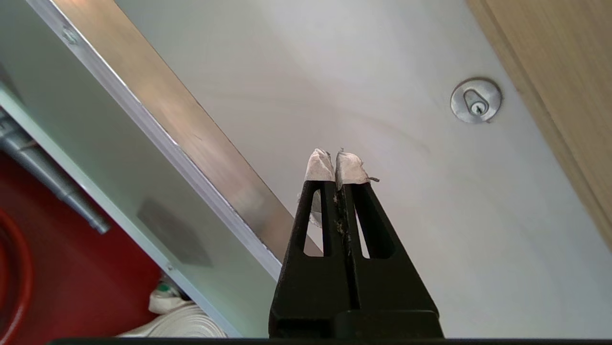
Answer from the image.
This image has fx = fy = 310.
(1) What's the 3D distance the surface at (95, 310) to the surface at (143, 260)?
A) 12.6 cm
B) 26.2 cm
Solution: A
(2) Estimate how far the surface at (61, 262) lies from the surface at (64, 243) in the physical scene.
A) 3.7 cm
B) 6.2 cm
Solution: A
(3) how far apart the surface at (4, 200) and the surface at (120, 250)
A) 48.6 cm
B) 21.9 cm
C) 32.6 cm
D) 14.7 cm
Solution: B
